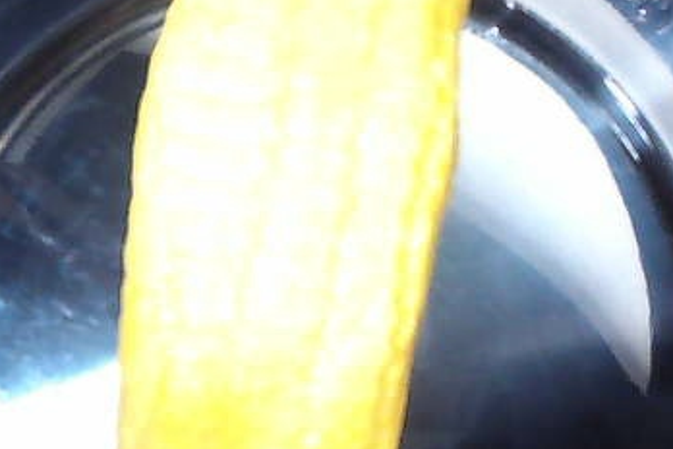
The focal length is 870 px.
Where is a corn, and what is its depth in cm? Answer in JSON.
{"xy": [275, 329], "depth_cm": 10.3}
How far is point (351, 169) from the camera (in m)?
0.10
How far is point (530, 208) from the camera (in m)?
0.17
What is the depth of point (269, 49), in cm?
10.0
